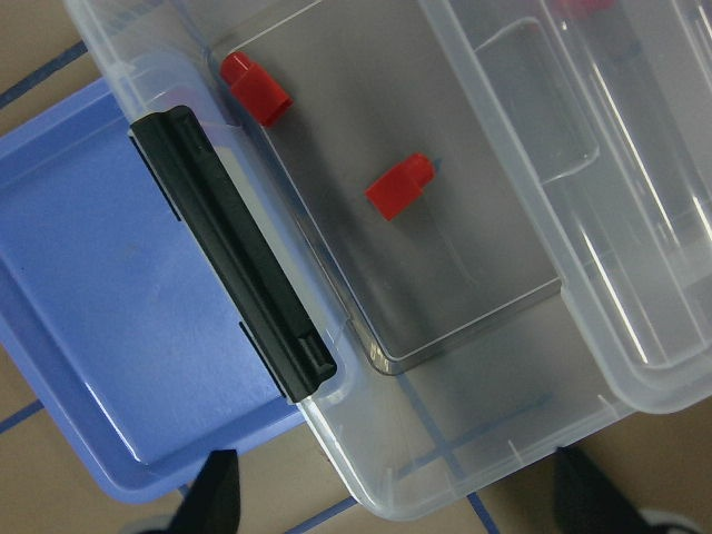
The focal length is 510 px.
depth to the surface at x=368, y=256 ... 46.2 cm
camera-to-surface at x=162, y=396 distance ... 48.3 cm
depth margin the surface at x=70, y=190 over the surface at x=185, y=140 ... 16.9 cm
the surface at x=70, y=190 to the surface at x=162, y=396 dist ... 20.4 cm
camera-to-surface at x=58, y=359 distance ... 47.0 cm
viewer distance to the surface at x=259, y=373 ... 48.1 cm
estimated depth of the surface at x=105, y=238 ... 46.0 cm
